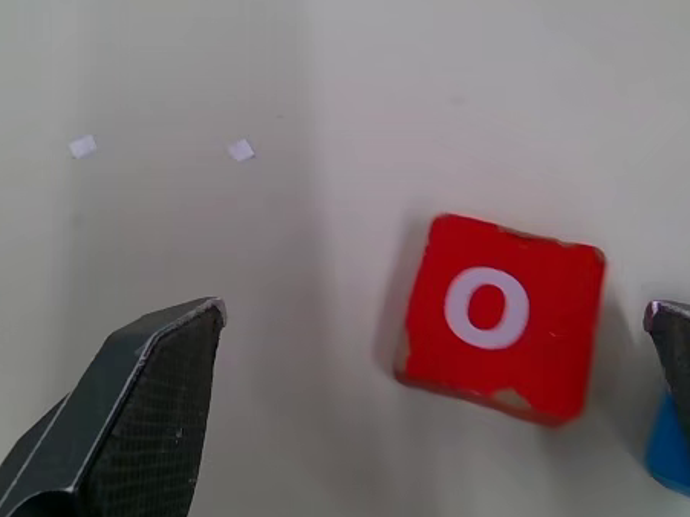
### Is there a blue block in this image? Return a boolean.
true

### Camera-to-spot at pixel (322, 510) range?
In this image, the depth of the spot at pixel (322, 510) is roughly 3.8 in.

